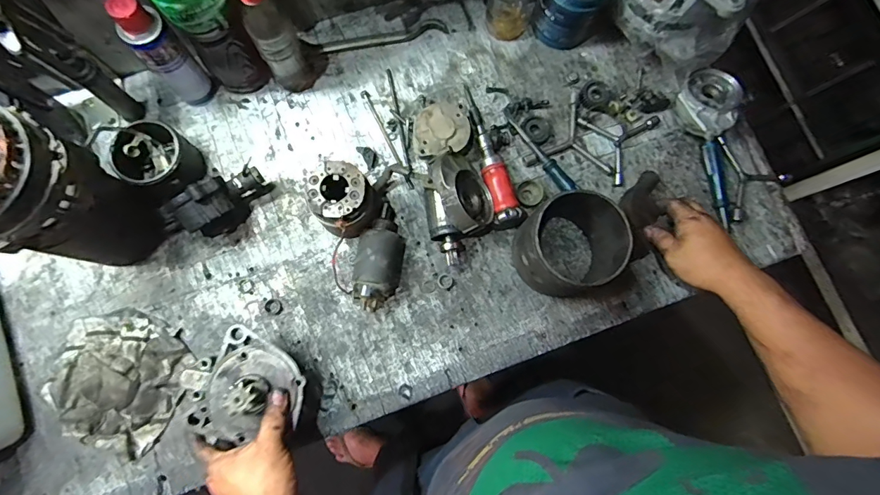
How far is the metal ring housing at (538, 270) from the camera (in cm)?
56.9
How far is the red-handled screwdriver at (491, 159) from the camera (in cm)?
62.3
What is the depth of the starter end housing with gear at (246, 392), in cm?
49.5
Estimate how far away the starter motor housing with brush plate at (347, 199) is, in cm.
56.3
